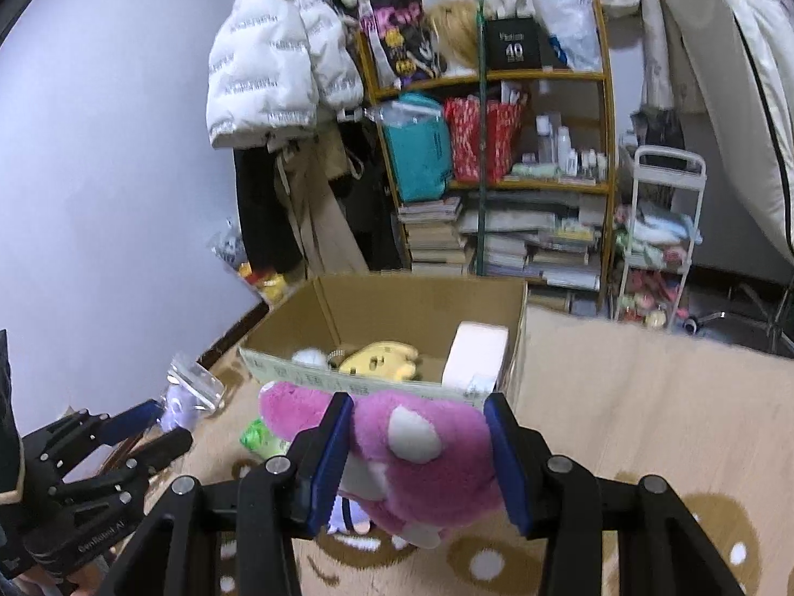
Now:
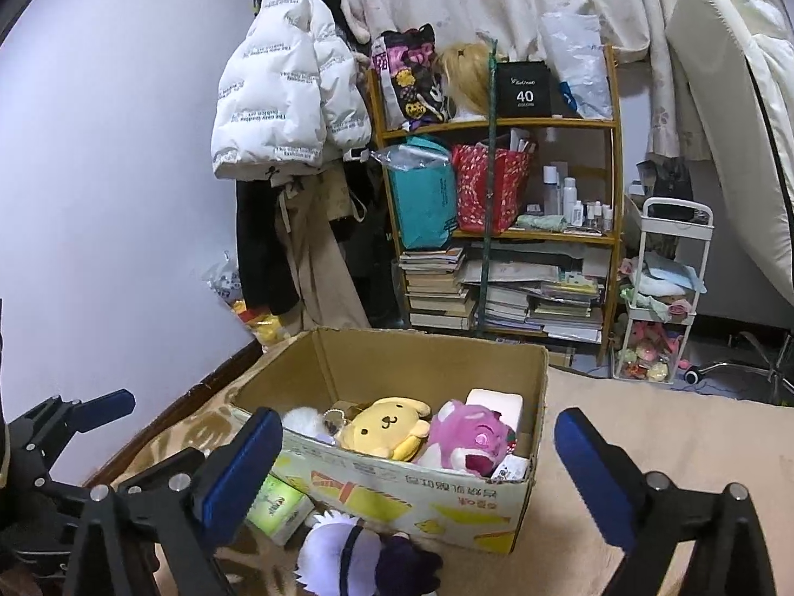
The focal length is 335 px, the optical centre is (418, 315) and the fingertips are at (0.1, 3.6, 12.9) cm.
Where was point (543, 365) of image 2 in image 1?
[523, 297]
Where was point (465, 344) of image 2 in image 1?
[455, 282]
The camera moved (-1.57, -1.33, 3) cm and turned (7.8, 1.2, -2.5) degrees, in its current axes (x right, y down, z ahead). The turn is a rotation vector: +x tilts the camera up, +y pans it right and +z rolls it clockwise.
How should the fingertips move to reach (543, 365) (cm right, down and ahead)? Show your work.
In image 1: (523, 297)
Lens distortion: too large to triangulate
Depth by eye ≈ 26.6 cm
Right of the camera ≈ 10.5 cm
Down from the camera ≈ 4.2 cm
Offset = (right, down, depth) - fingertips = (10.5, 4.2, 26.6) - (0.1, 3.6, 12.9) = (10.4, 0.6, 13.7) cm
Would closing now pinch that exact spot? no
